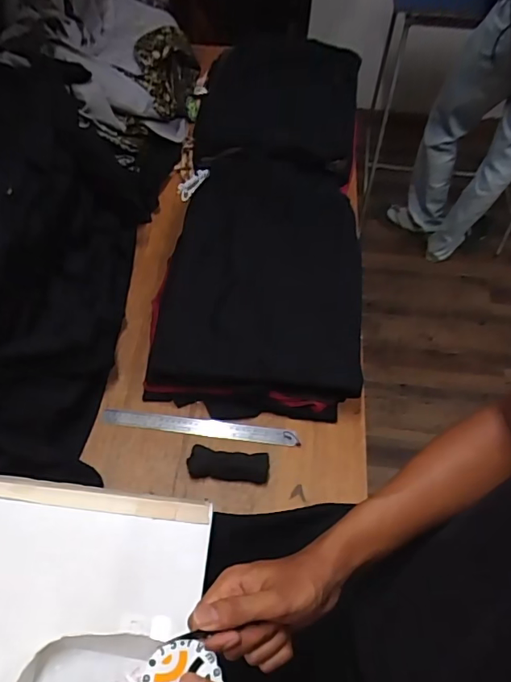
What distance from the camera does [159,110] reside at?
1.156m

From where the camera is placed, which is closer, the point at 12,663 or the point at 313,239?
the point at 12,663

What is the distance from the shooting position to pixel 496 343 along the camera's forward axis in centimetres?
196.2

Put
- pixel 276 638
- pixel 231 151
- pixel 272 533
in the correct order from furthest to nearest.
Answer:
pixel 231 151, pixel 272 533, pixel 276 638

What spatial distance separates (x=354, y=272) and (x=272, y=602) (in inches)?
29.72

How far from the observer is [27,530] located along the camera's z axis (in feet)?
1.751

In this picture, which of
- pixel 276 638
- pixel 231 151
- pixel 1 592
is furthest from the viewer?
pixel 231 151

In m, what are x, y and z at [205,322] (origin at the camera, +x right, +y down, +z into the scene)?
(-0.084, -0.025, 0.850)

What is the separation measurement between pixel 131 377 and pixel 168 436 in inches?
5.22

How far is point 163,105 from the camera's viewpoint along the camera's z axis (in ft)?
3.853

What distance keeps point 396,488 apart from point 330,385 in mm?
374

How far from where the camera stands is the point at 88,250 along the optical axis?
88.9 cm

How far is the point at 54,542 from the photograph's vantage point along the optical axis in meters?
0.528

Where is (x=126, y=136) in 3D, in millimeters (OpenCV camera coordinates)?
(-266, -411, 1084)

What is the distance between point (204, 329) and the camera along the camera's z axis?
2.756ft

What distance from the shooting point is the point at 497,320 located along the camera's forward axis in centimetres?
206.2

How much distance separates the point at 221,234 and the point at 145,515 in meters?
0.618

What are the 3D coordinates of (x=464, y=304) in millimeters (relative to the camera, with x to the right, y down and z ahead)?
(856, -133, 2106)

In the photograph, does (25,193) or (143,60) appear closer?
(25,193)

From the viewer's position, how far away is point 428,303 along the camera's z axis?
207.6 cm

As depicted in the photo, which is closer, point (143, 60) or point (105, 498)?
point (105, 498)

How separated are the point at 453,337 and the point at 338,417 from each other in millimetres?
1313

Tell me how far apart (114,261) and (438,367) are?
1.365 m
